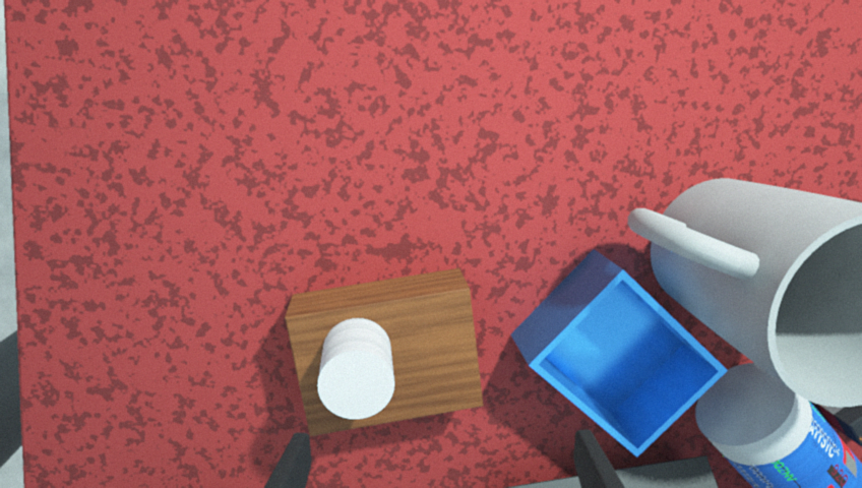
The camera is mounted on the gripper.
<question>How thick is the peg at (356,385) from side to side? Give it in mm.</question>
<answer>About 28 millimeters.</answer>
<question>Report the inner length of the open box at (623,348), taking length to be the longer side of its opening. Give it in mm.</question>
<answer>About 67 millimeters.</answer>
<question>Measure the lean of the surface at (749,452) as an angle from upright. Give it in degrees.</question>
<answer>About 51°.</answer>
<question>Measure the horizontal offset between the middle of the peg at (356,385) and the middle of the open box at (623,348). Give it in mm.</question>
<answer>About 120 millimeters.</answer>
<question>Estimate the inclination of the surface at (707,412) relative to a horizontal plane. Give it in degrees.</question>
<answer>About 90°.</answer>
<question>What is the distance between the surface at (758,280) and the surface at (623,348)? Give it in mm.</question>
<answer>About 98 millimeters.</answer>
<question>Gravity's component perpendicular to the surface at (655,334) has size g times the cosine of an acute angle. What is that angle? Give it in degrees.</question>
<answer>About 0°.</answer>
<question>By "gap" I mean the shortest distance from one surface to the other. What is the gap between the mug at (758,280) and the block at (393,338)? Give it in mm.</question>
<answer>About 69 millimeters.</answer>
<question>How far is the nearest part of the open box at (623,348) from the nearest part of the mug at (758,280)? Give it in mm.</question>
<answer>About 7 millimeters.</answer>
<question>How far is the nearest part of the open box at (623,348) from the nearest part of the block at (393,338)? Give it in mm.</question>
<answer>About 21 millimeters.</answer>
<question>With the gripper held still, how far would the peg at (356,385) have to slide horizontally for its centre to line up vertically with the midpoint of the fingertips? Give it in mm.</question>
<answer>About 27 millimeters.</answer>
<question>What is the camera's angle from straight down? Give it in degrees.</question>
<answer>About 16°.</answer>
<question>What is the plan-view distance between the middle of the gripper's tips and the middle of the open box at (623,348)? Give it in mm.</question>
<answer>About 92 millimeters.</answer>
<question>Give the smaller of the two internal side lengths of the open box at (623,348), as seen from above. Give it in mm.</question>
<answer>About 51 millimeters.</answer>
